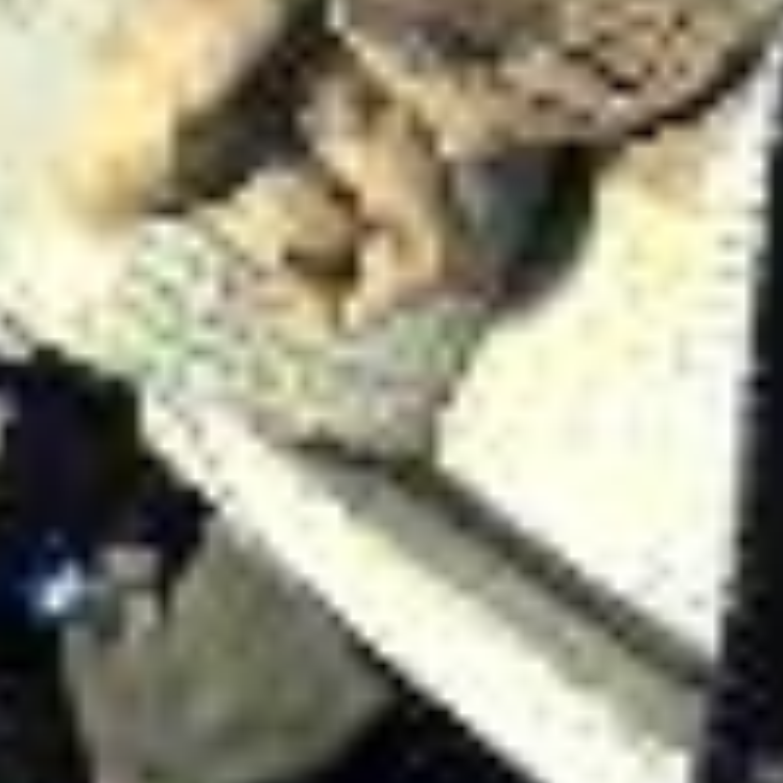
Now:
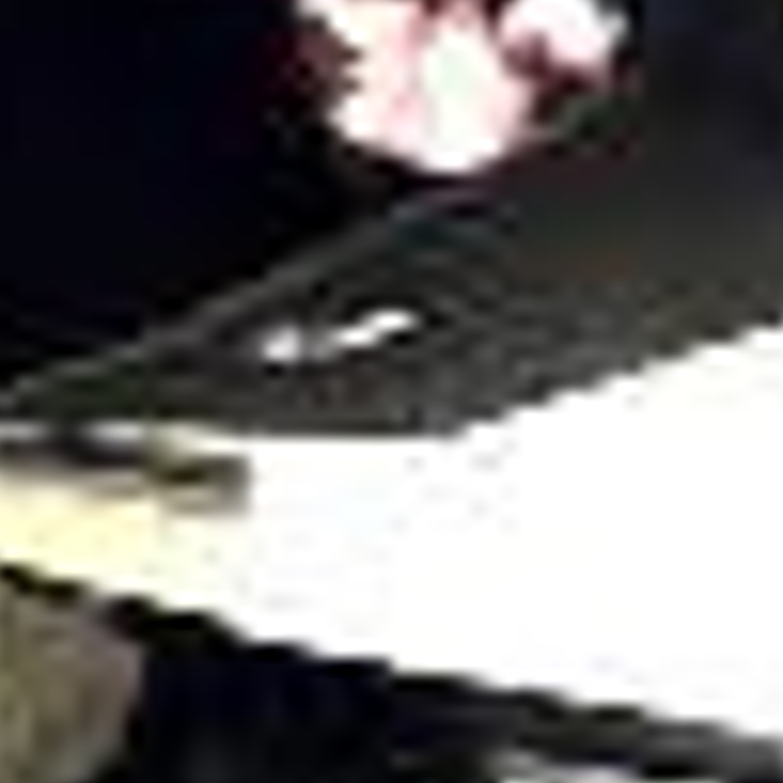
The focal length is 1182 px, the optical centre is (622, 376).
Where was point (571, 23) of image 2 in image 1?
out of view
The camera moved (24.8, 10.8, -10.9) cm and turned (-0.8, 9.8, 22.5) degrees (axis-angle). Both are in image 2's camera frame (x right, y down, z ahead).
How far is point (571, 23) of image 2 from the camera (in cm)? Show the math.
Same point in image 1: out of view, so can't triangulate
Depth by eye ≈ 48.1 cm
